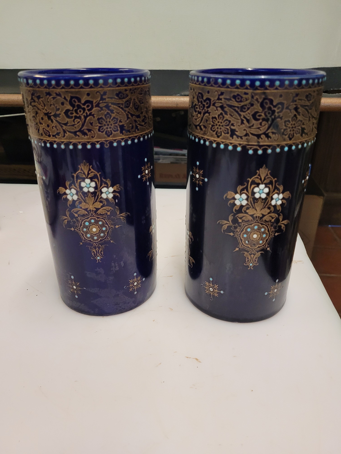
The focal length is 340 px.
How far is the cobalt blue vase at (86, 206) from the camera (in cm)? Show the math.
Endpoints: (83, 69), (98, 316)
True size ~ 33.0 cm
Size in pixels = sqrt((98 - 83)**2 + (316 - 69)**2) = 247 px
Depth = focal length * true size / size in pixels = 340 * 33.0 / 247 = 45.4 cm
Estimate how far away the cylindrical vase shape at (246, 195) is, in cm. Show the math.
Endpoints: (256, 68), (250, 321)
True size ~ 32.8 cm
Size in pixels = sqrt((256 - 250)**2 + (321 - 68)**2) = 253 px
Depth = focal length * true size / size in pixels = 340 * 32.8 / 253 = 44.1 cm
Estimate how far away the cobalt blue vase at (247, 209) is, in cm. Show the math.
Endpoints: (258, 68), (248, 321)
True size ~ 32.8 cm
Size in pixels = sqrt((258 - 248)**2 + (321 - 68)**2) = 253 px
Depth = focal length * true size / size in pixels = 340 * 32.8 / 253 = 44.1 cm
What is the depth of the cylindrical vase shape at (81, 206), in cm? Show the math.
Endpoints: (84, 68), (99, 314)
True size ~ 33.0 cm
Size in pixels = sqrt((99 - 84)**2 + (314 - 68)**2) = 246 px
Depth = focal length * true size / size in pixels = 340 * 33.0 / 246 = 45.6 cm
